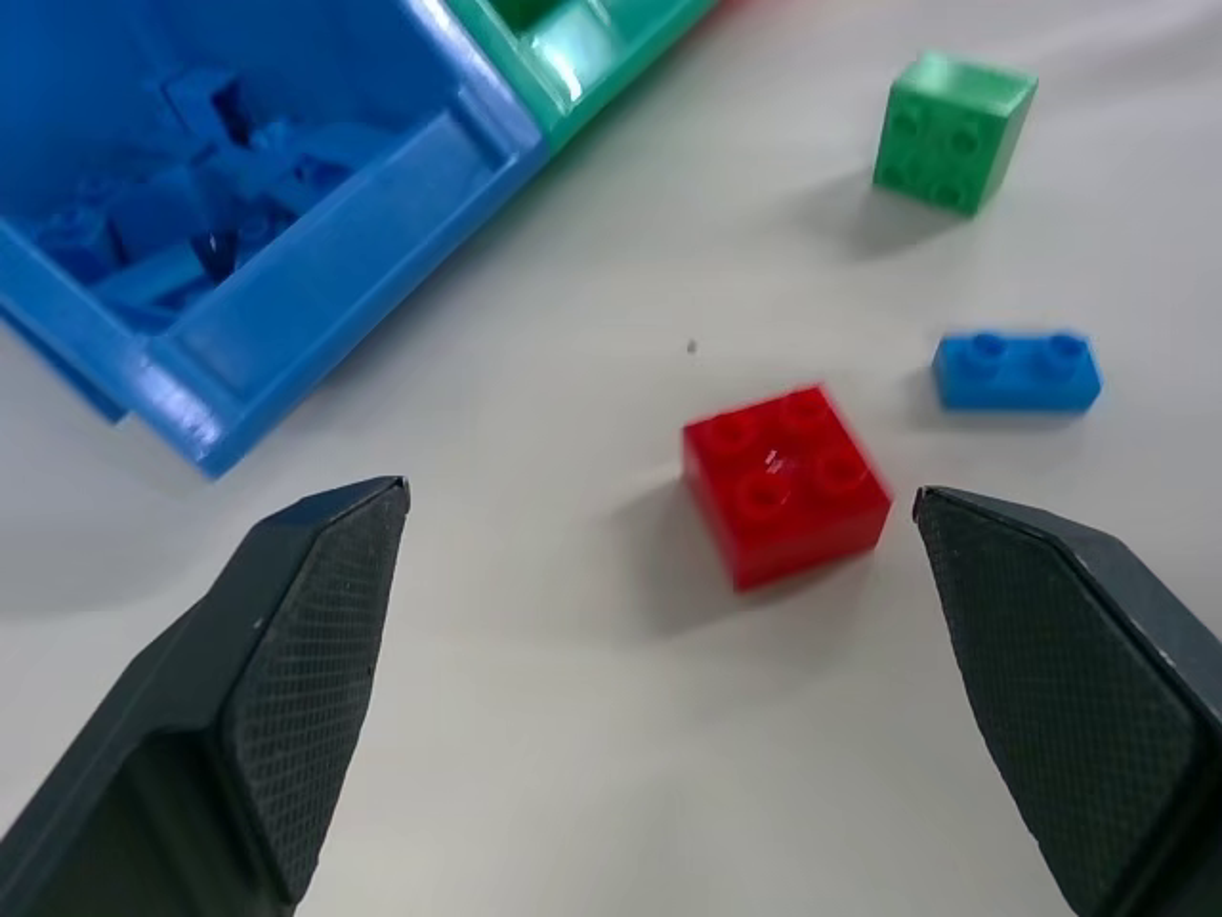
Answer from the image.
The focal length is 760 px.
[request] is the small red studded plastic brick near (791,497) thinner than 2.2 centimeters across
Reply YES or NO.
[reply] NO
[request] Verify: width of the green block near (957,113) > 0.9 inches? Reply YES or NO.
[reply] YES
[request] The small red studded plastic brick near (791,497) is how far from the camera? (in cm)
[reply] 14.6 centimeters
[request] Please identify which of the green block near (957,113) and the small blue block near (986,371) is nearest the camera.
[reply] the small blue block
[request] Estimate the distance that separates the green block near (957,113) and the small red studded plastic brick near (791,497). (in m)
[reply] 0.124 meters
